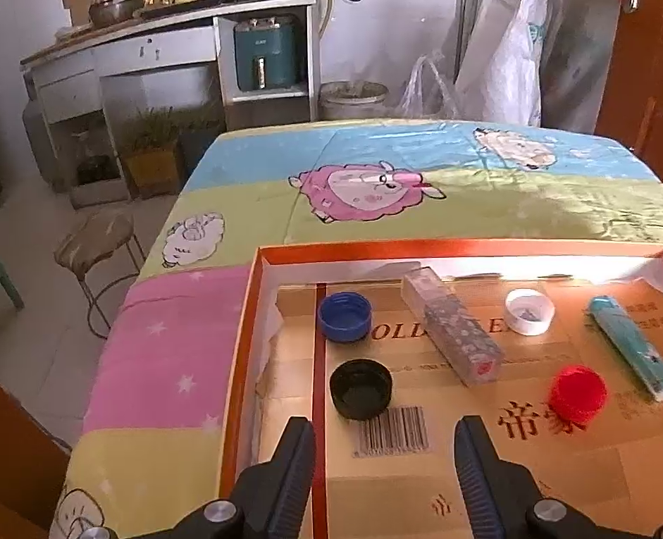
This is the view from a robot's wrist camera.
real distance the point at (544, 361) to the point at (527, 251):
77 millimetres
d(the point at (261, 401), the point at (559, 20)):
1655 millimetres
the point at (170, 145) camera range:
1626 millimetres
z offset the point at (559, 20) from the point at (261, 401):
1023 millimetres
